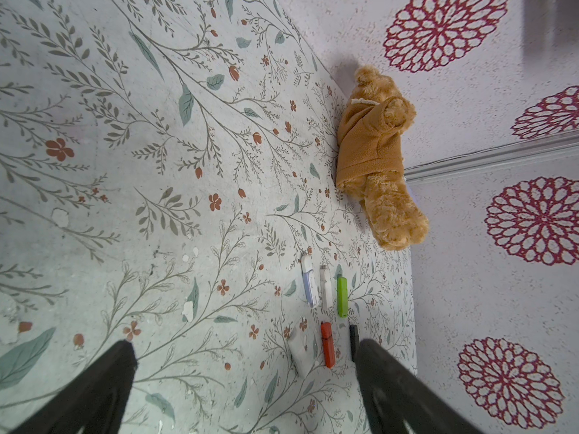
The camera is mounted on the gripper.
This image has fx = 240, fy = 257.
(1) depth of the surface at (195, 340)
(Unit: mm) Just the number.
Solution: 205
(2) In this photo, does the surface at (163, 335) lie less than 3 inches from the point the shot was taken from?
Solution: nope
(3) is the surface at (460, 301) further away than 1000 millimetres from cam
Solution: nope
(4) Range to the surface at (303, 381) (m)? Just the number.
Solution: 0.328
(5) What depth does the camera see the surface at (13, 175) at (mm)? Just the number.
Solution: 122
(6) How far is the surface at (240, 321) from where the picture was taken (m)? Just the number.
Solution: 0.251
